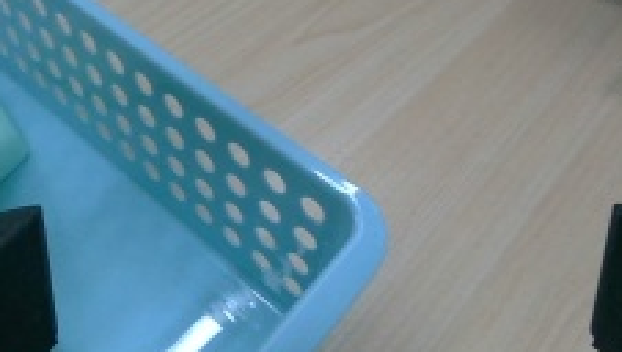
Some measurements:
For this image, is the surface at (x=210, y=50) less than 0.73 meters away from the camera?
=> yep
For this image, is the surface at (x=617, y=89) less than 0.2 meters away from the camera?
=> nope
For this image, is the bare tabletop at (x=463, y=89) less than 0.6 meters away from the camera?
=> yep
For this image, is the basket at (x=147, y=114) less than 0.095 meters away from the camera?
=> nope
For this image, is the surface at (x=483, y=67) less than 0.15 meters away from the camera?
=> nope
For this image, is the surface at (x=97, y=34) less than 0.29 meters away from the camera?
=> yep
